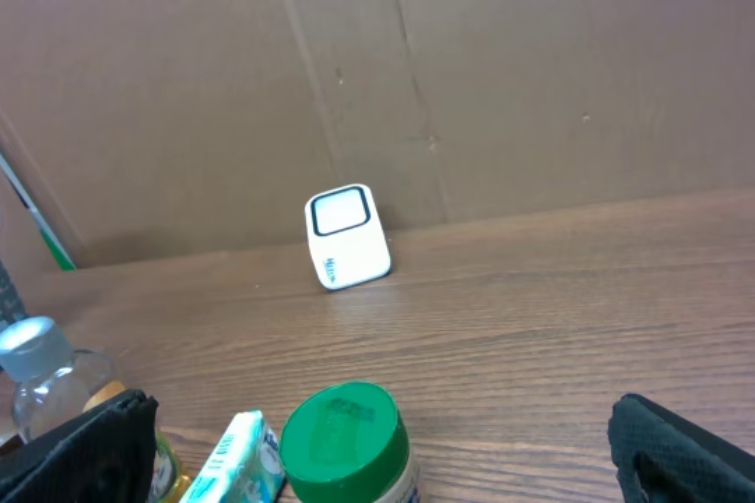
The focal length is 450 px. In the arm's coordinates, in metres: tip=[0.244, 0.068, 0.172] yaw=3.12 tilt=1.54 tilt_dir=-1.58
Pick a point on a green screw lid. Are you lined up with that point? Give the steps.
Green screw lid: pixel (344, 438)
Going straight down, the gripper lands: below the image
Offset right in the image ≈ -0.054 m
Offset up in the image ≈ 0.094 m
Image right, in the arm's axes = (cos(yaw), sin(yaw)) = (cos(3.12), sin(3.12)) = (-1.000, 0.022)
Image up, in the arm's axes = (-sin(yaw), cos(yaw)) = (-0.022, -1.000)
Move = offset right × image right + offset up × image up = -0.054 × (-1.000, 0.022) + 0.094 × (-0.022, -1.000) = (0.052, -0.095) m
Goal = tip + move = (0.244, 0.068) + (0.052, -0.095) = (0.296, -0.027) m
Distance to move = √(0.052² + (-0.095)²) = 0.108 m
Lined up (within 0.02 m)? 0.108 ≥ 0.02, so no
